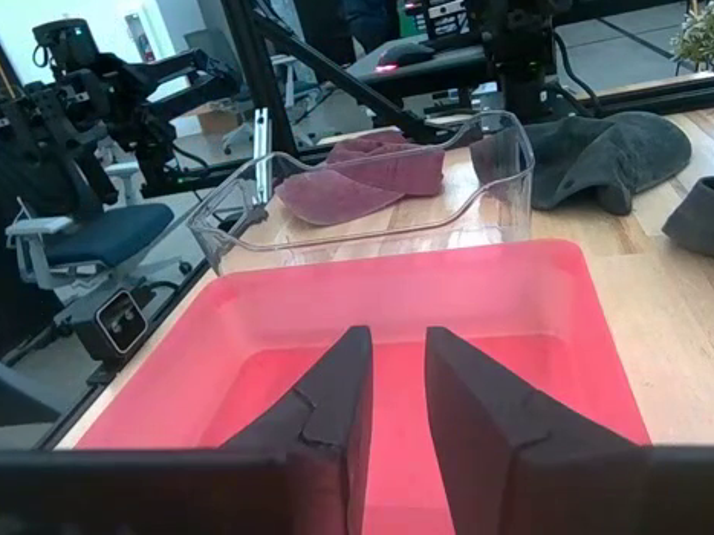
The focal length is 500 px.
**Question:** The red bin at (x=404, y=337) closer than 0.4 meters to the fingertips?
**Answer:** yes

